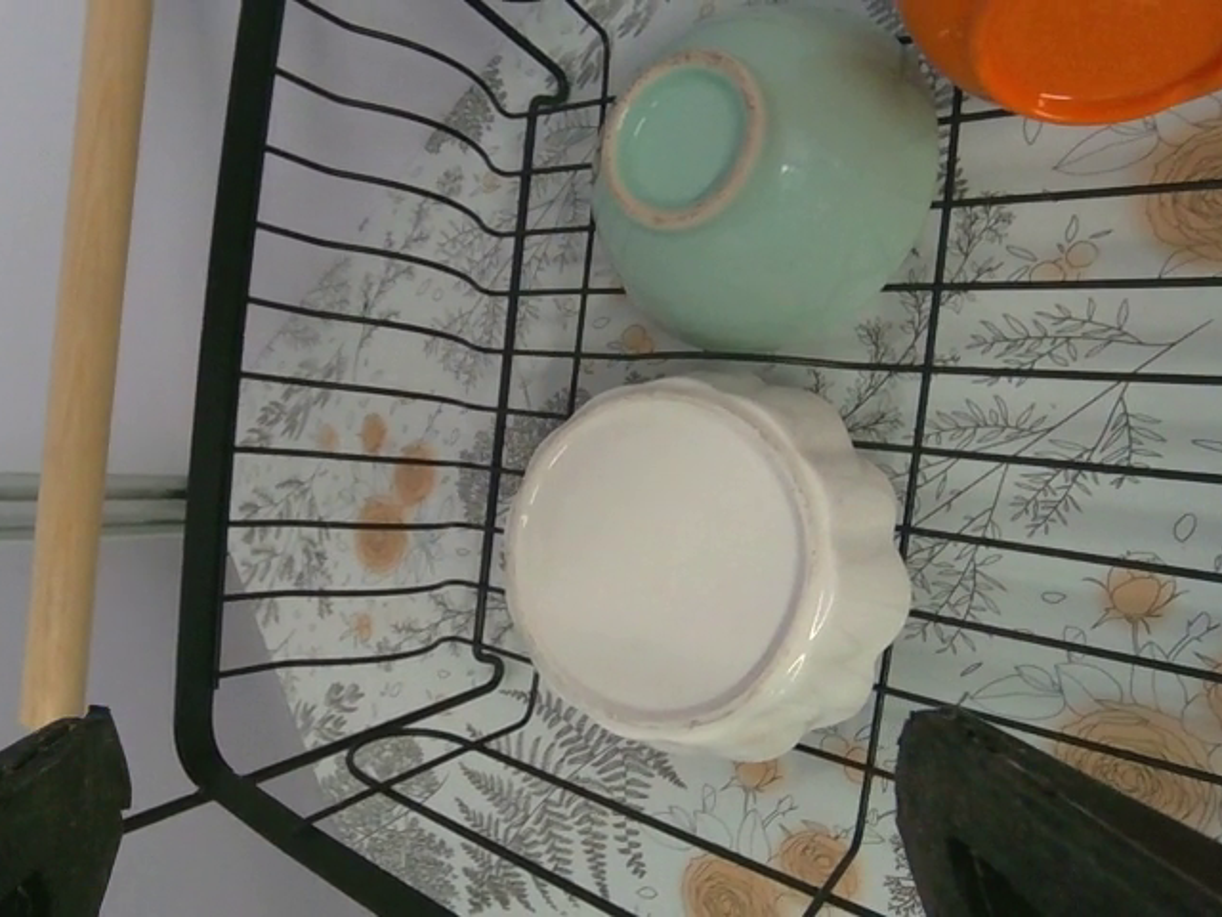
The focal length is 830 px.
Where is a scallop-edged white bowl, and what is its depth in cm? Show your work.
Pixel: (709, 577)
Opposite edges: (509, 533), (909, 592)
Size in pixels = √((909 − 509)² + (592 − 533)²) = 404 px
Actual size ≈ 13.3 cm
Depth = focal length × actual size / size in pixels = 830 × 13.3 / 404 = 27.3 cm
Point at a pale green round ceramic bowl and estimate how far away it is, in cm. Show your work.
Pixel: (764, 182)
Opposite edges: (596, 179), (934, 179)
Size in pixels = 934 − 596 = 338 px
Actual size ≈ 10.5 cm
Depth = focal length × actual size / size in pixels = 830 × 10.5 / 338 = 25.8 cm
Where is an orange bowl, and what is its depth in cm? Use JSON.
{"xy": [1079, 62], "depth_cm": 19.1}
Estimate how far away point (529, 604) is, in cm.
29.6
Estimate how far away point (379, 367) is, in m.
0.452
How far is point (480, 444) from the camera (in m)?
0.405
